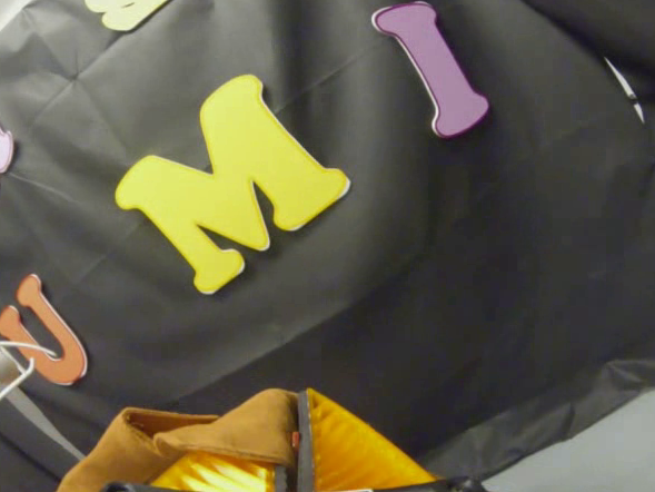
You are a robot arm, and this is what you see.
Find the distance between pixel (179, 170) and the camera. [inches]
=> The distance from the camera to pixel (179, 170) is 22.0 inches.
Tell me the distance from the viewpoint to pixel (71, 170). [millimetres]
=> The camera sees pixel (71, 170) at a depth of 556 millimetres.
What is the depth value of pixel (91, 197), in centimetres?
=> The distance between the lens and pixel (91, 197) is 56.6 centimetres.
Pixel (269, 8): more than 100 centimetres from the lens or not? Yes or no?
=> No
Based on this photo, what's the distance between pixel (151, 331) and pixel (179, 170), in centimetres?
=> The vector from pixel (151, 331) to pixel (179, 170) has a length of 35.5 centimetres.
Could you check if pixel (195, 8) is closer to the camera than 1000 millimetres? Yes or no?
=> Yes
